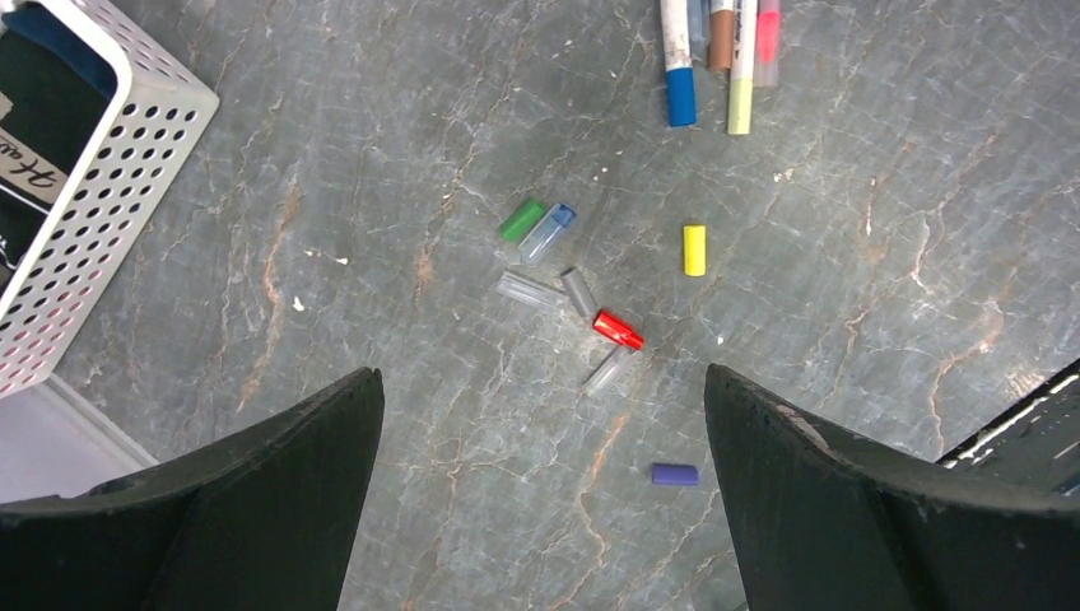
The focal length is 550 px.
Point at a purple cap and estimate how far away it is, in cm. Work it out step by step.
Pixel: (669, 474)
Endpoints: (652, 473), (698, 476)
Size in pixels = sqrt((698 - 652)^2 + (476 - 473)^2) = 46 px
Real size: about 3.1 cm
Distance = focal length * real size / size in pixels = 550 * 3.1 / 46 = 37.1 cm
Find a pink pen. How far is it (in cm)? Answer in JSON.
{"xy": [767, 70], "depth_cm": 31.7}
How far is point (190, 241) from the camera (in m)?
0.381
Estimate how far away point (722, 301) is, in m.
0.351
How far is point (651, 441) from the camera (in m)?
0.378
